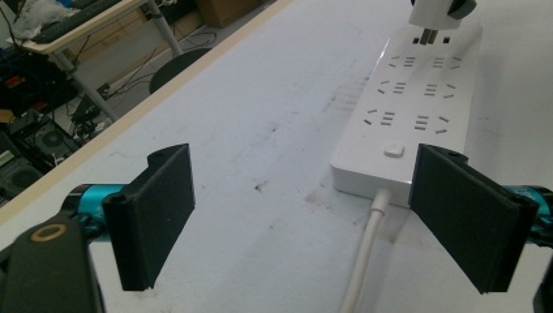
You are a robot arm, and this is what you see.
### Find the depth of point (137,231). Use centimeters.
6.8

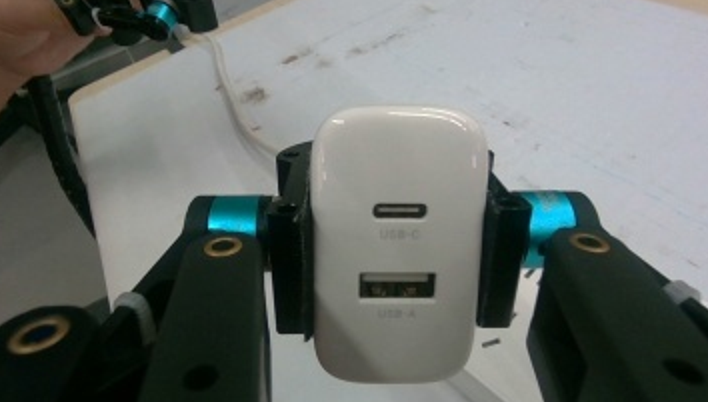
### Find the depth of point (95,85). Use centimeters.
51.6

